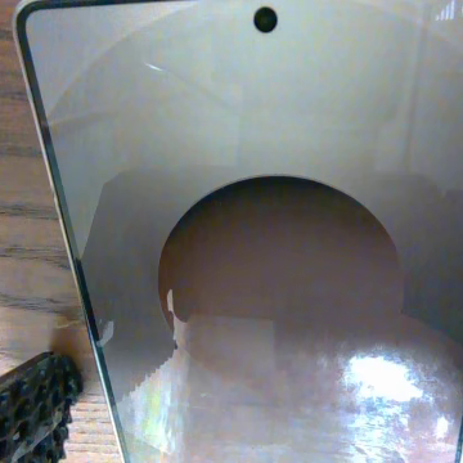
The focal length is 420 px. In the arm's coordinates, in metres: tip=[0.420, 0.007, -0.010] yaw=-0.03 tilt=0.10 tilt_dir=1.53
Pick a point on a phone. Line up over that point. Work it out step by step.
Phone: at (279, 134)
Where the gripper would land: (271, 379)
Offset right in the picture ~ 0.000 m
Offset up in the picture ~ 0.056 m
Picture right, in the arm's axes = (cos(yaw), sin(yaw)) = (cos(-0.03), sin(-0.03)) = (1.000, -0.030)
Picture up, in the arm's axes = (-sin(yaw), cos(yaw)) = (0.030, 1.000)
Move = offset right * picture right + offset up * picture up = 0.000 * (1.000, -0.030) + 0.056 * (0.030, 1.000) = (0.002, 0.056) m
Target = tip + move = (0.420, 0.007) + (0.002, 0.056) = (0.422, 0.063) m
Distance to move = sqrt(0.002**2 + 0.056**2) = 0.056 m
Lined up before the move (within 0.02 m)? 0.056 >= 0.02, so no
